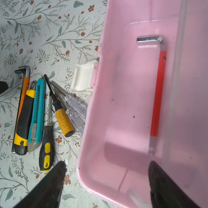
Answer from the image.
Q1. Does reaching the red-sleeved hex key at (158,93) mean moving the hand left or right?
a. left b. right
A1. b

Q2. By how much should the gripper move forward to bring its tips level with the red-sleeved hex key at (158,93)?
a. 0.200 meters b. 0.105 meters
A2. b

